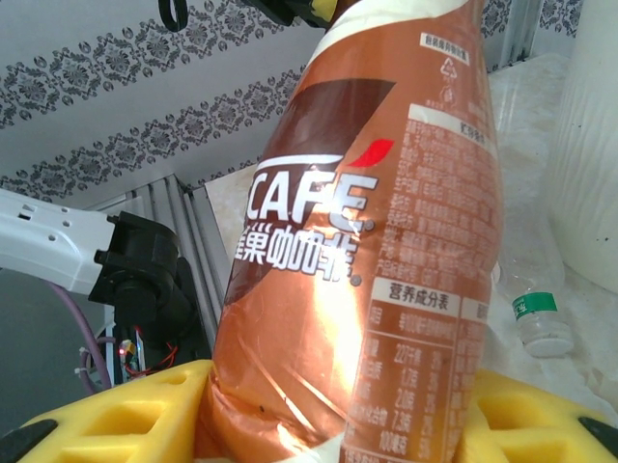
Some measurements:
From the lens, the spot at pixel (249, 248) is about 2.9 inches away.
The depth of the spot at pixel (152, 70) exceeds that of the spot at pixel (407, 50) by 19.1 inches.
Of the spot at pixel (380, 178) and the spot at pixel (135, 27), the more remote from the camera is the spot at pixel (135, 27).
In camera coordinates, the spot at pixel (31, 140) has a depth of 21.6 inches.
